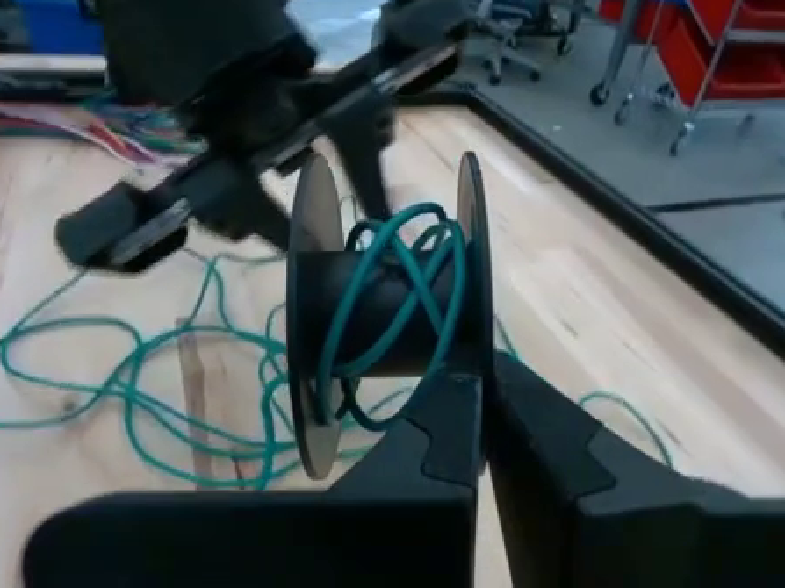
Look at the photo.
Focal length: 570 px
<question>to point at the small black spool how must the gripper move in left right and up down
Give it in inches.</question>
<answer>left: 1.3 inches / up: 0.8 inches</answer>
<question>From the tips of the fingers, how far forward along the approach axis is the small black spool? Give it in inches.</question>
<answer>0.3 inches</answer>
